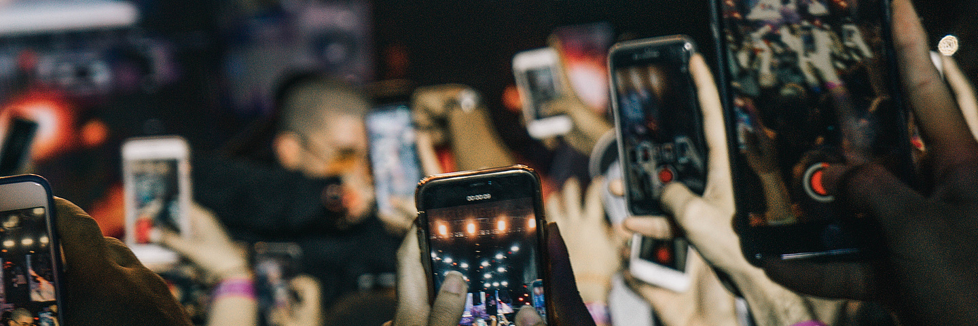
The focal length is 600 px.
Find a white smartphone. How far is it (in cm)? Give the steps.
Location: (155, 193)
Endpoints: (151, 263), (157, 137)
Size in the image = √((157 − 151)² + (263 − 137)²) = 126 px
Real size ≈ 14.7 cm
Depth = focal length × real size / size in the image = 600 × 14.7 / 126 = 70.0 cm
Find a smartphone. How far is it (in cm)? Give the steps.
Location: (655, 119)
Endpoints: (651, 39), (661, 213)
Size in the image = √((661 − 651)² + (213 − 39)²) = 174 px
Real size ≈ 13.6 cm
Depth = focal length × real size / size in the image = 600 × 13.6 / 174 = 46.9 cm
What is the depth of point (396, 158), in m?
0.791
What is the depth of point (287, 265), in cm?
77.8
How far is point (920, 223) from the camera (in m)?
0.357
